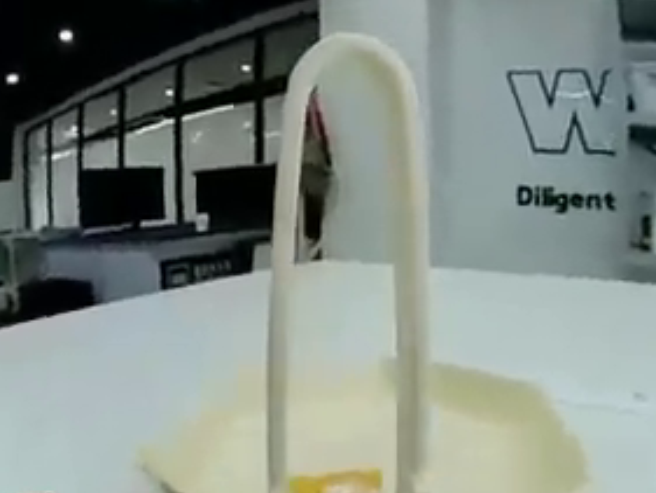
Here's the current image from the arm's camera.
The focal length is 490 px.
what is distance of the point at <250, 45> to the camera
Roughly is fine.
Around 380 cm.
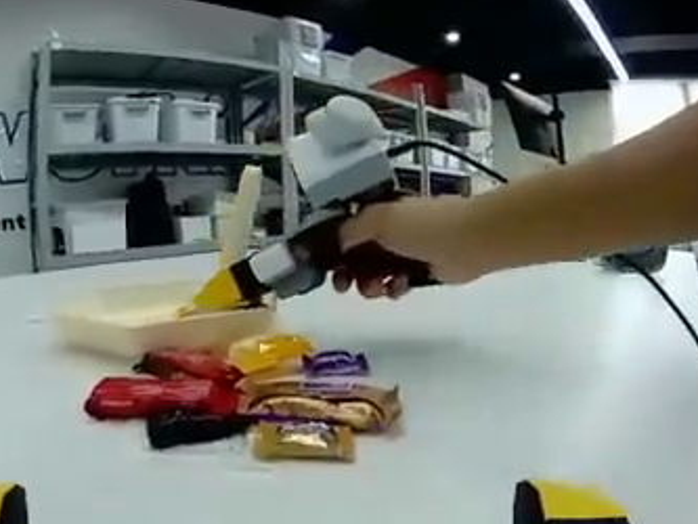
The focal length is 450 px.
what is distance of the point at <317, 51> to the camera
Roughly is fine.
Around 286 cm.
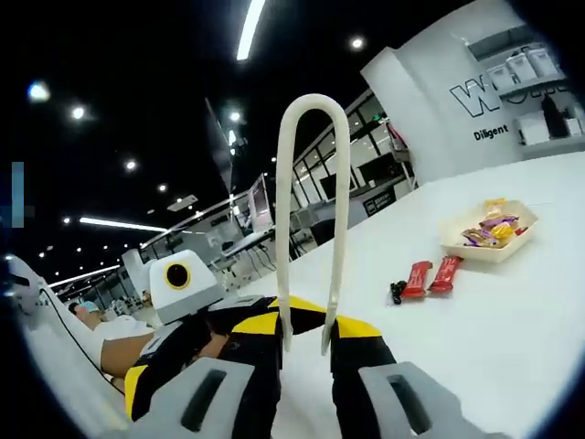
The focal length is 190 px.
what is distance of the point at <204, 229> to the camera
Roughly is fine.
Around 480 cm.
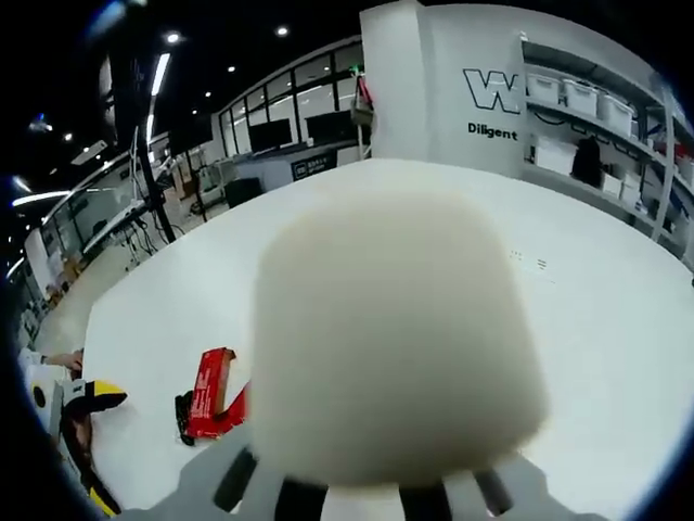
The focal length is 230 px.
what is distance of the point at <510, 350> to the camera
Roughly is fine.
Around 14 cm.
